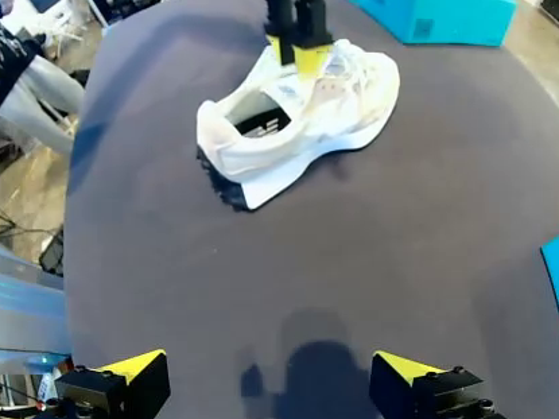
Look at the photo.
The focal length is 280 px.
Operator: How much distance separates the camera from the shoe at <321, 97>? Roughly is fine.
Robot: 26 cm
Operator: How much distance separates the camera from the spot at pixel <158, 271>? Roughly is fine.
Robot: 31 cm
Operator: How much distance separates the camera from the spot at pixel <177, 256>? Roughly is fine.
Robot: 31 cm
